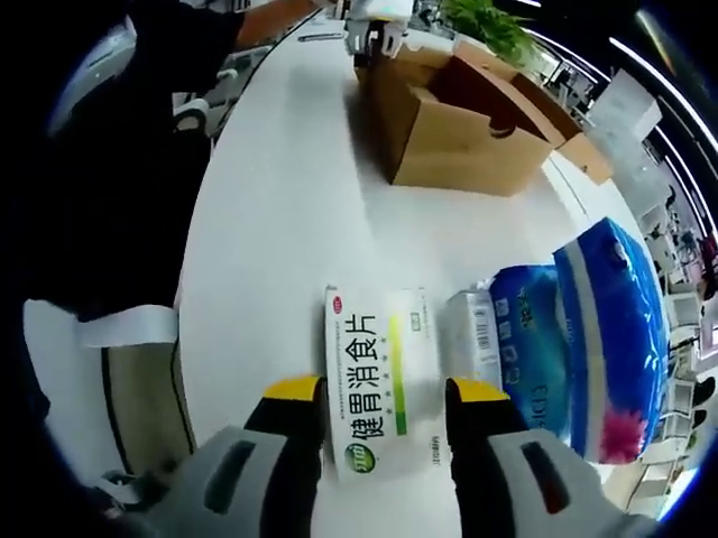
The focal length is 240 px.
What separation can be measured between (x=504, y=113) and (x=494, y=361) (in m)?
0.28

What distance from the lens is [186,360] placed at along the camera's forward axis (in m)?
0.12

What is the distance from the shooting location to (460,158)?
181mm

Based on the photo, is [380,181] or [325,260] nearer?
[325,260]

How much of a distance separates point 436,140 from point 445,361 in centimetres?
16.7

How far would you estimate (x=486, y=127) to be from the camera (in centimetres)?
14.7

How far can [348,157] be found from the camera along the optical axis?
0.22m

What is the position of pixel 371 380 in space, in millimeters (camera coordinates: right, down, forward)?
(-2, 50, 101)

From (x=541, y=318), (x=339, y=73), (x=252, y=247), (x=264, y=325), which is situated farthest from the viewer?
(x=339, y=73)

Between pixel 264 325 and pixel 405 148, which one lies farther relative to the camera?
pixel 405 148

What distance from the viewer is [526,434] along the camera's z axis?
0.05 meters

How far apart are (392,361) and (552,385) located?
10.5 centimetres

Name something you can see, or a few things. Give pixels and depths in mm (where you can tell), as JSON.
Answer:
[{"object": "blue tissue pack", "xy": [585, 336]}, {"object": "white carton", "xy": [379, 377], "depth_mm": 102}, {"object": "bench", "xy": [282, 224], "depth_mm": 175}]

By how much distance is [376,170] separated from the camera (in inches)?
8.52

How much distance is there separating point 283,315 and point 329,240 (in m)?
0.07

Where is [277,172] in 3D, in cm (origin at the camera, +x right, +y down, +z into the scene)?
(-9.3, -9.5, 19.7)

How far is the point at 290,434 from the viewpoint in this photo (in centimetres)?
6.1

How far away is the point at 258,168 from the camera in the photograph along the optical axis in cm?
19.5
